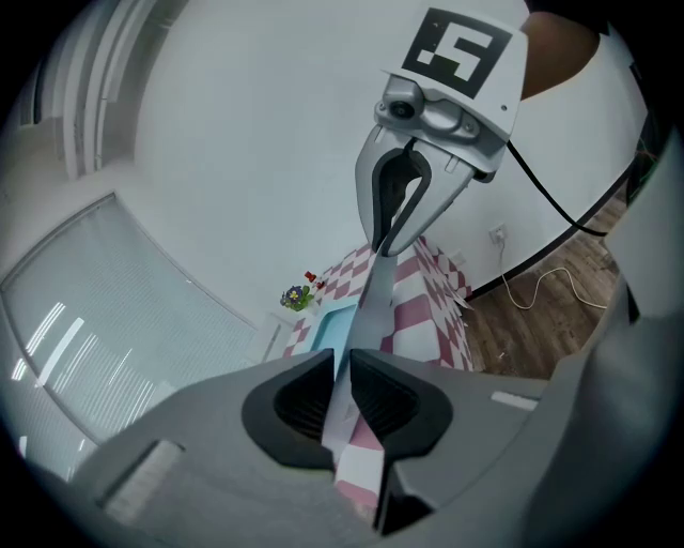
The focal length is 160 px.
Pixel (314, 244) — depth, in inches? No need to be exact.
approx. 32 inches
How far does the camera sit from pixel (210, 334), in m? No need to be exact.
approx. 0.75 metres
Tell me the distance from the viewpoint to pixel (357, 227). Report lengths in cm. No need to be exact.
approx. 72 centimetres
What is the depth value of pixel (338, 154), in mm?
approx. 536 millimetres
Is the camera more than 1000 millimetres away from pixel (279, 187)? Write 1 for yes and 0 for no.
0
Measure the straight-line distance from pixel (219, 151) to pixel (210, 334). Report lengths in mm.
approx. 980 millimetres
